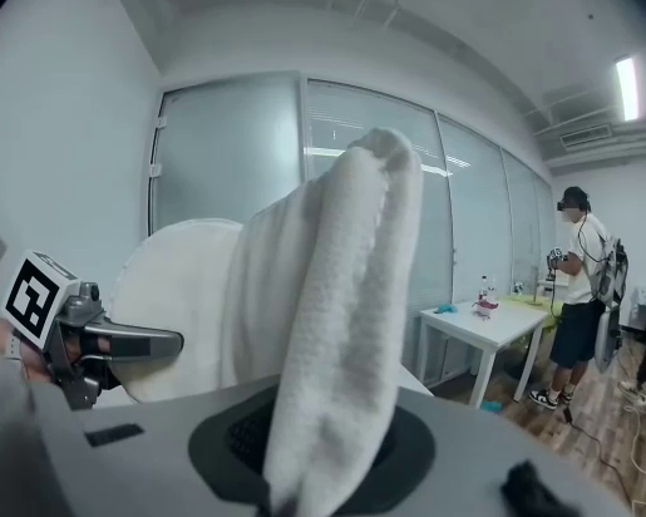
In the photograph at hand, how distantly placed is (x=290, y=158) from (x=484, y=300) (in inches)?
62.51

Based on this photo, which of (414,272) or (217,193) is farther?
(414,272)

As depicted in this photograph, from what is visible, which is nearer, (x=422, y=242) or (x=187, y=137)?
(x=187, y=137)

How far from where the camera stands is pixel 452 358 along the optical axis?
1.422 m

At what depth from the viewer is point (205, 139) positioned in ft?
2.978

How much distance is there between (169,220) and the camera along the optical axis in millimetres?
875

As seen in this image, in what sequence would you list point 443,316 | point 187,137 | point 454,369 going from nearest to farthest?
point 187,137
point 443,316
point 454,369

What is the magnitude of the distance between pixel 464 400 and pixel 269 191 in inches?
86.73

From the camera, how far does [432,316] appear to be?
1.150 m

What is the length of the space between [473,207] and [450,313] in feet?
3.202

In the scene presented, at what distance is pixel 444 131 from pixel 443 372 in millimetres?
2146

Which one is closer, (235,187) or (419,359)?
(235,187)

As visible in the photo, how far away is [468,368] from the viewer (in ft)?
4.881

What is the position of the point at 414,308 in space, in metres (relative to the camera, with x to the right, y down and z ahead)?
(0.675, 0.351, 1.285)

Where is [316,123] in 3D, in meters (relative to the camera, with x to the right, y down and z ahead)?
(-0.033, -0.875, 1.111)

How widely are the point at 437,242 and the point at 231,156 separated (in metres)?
1.480

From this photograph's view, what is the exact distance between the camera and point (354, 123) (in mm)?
1172

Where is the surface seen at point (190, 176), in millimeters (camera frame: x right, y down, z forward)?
(-731, -478, 895)

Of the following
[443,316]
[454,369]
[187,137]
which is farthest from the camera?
[454,369]

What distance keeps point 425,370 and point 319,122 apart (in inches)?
81.20

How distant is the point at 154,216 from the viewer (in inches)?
33.55

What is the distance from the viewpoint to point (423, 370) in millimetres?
1249

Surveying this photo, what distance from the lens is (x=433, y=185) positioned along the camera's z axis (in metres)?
1.317
